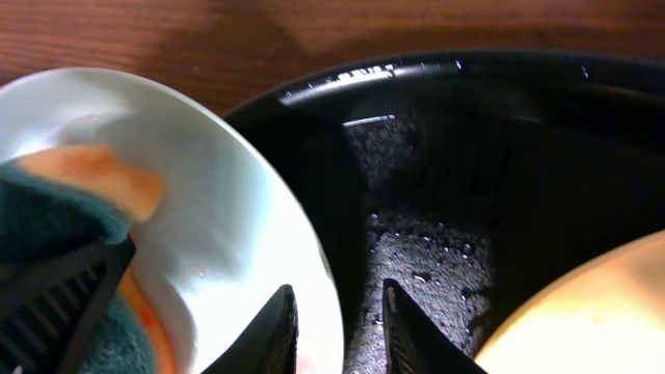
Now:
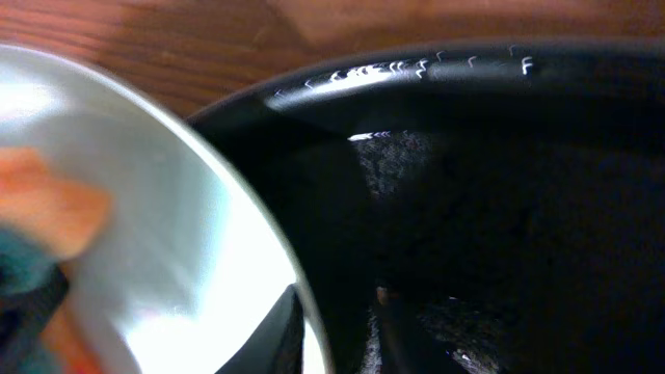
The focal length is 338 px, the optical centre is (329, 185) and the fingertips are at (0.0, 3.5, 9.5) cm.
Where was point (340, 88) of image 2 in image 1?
[334, 88]
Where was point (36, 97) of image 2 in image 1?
[107, 105]
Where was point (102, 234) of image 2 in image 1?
[159, 207]
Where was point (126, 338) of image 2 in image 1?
[179, 292]
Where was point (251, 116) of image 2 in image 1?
[269, 114]
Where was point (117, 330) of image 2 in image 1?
[172, 286]
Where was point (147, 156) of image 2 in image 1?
[190, 148]
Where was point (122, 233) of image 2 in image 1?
[172, 208]
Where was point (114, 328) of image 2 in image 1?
[169, 284]
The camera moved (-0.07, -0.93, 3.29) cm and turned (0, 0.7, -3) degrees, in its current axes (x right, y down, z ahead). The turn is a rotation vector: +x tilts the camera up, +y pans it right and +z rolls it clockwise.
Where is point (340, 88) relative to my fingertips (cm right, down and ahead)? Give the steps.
In image 1: (334, 88)
Lens distortion: small
Corrected for the turn = (334, 88) rotated by (0, -0.7, 3) degrees = (335, 88)
Parallax in x = 335 − 340 = -5 px, too small to triangulate
Depth by eye ≈ 8.6 cm
Right of the camera = (x − centre x) × depth ÷ focal length = (340 − 329) × 8.6 ÷ 338 = 0.3 cm
Down from the camera = (y − centre y) × depth ÷ focal length = (88 − 185) × 8.6 ÷ 338 = -2.5 cm
From the fingertips = (right, down, depth) − fingertips = (0.3, -2.5, 8.6) − (0.0, 3.5, 9.5) = (0.3, -6.0, -0.9) cm
Would closing now pinch that exact spot? no
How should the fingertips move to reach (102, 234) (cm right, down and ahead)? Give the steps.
In image 1: (159, 207)
Lens distortion: small
Corrected for the turn = (159, 207) rotated by (0, -0.7, 3) degrees = (153, 198)
Parallax in x = 153 − 102 = 51 px
Pixels from centre = 153 − 329 = -176 px
Depth = (focal length × move right − pixels from centre × move ahead) ÷ parallax = (338 × (-0.07) − (-176) × 3.29) ÷ 51 = (-23.66 − (-579.04)) ÷ 51 = 555.38 ÷ 51 = 10.9 cm
Right of the camera = (x − centre x) × depth ÷ focal length = (102 − 329) × 10.9 ÷ 338 = -7.3 cm
Down from the camera = (y − centre y) × depth ÷ focal length = (234 − 185) × 10.9 ÷ 338 = 1.6 cm
From the fingertips = (right, down, depth) − fingertips = (-7.3, 1.6, 10.9) − (0.0, 3.5, 9.5) = (-7.3, -1.9, 1.4) cm
Would closing now pinch that exact spot? no
